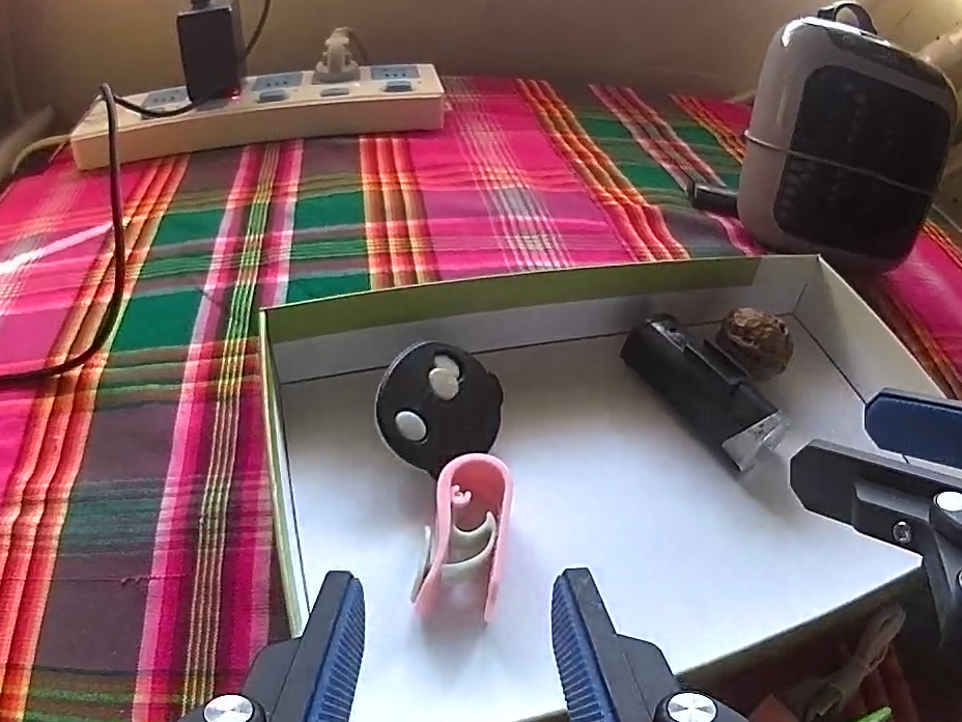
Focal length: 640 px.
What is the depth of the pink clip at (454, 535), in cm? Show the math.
Real size ≈ 2.1 cm
Edge pixels: (427, 530), (503, 546)
Size in pixels = √((503 − 427)² + (546 − 530)²) = 78 px
Distance from the camera = focal length × real size ÷ size in pixels = 640 × 2.1 ÷ 78 = 17.2 cm
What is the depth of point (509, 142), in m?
0.382
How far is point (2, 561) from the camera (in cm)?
17.1
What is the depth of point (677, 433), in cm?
22.0
